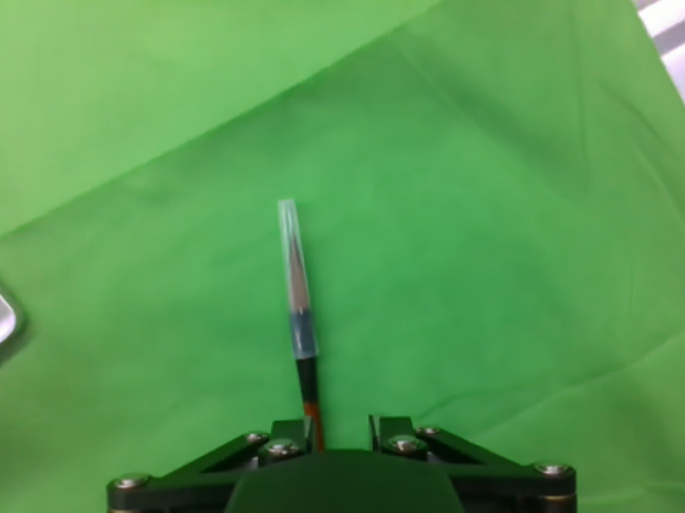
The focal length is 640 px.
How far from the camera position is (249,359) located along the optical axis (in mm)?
291

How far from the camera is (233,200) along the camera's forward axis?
0.944ft

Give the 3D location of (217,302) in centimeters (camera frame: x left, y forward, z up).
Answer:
(5.6, 29.0, -2.1)

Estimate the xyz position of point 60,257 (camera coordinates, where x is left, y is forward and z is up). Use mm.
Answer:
(125, 289, 0)

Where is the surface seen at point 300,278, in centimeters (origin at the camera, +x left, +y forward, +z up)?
(1.9, 28.6, -1.0)

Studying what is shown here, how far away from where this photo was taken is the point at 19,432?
11.51 inches

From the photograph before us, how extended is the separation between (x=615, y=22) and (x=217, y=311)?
21.7 centimetres

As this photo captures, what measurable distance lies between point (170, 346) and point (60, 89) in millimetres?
123

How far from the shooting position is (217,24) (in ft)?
0.931

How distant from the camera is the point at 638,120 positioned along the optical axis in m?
0.283

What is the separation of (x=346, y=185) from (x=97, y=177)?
11.0 cm

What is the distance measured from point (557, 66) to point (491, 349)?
0.129m

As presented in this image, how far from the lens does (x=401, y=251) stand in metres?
0.288

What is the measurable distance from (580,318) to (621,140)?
0.267ft

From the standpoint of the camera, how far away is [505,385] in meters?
0.291

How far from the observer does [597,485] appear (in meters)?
0.293

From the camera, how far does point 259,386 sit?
0.957 feet

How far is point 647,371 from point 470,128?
13.5 cm
